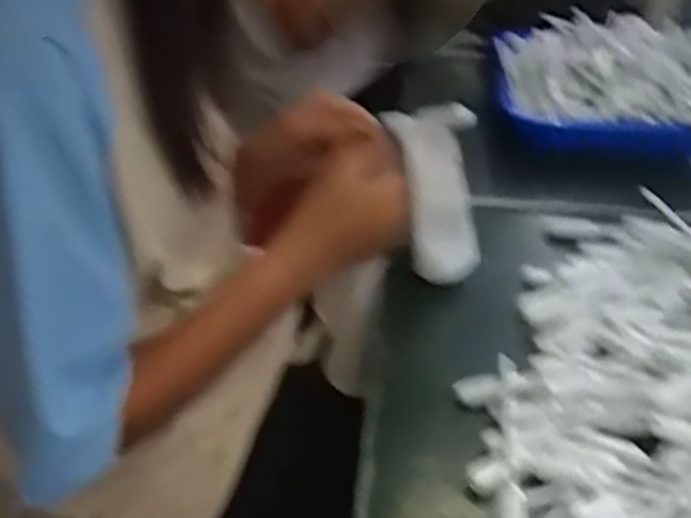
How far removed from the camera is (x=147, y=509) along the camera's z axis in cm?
72.5

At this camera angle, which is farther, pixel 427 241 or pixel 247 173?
pixel 247 173

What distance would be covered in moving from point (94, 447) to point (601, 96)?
586 millimetres

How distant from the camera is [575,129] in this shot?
831mm

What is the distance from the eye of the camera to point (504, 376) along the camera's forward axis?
549mm

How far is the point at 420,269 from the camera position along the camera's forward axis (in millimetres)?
648

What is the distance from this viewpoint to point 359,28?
4.452ft

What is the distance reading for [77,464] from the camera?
57.2 cm

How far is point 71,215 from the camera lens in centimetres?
55.3

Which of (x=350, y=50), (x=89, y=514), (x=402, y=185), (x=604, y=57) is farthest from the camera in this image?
(x=350, y=50)

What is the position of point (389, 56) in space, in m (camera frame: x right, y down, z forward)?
(0.076, -0.345, 1.423)

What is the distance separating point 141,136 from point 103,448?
0.212 metres

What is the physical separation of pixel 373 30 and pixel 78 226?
90.6 cm

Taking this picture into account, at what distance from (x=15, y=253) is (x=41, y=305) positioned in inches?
1.68

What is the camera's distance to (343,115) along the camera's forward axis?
2.330 ft

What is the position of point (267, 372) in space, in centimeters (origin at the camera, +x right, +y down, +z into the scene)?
(-7.2, 10.5, 77.8)

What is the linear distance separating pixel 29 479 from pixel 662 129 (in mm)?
644

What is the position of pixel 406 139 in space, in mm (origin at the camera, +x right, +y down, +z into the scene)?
(46, -89, 622)

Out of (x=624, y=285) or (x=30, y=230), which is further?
(x=624, y=285)

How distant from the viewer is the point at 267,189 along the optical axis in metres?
0.759

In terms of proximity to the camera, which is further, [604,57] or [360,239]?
[604,57]

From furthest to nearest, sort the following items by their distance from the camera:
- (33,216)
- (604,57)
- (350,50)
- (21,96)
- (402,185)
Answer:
(350,50) → (604,57) → (402,185) → (33,216) → (21,96)

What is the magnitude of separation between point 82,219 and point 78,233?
11 millimetres
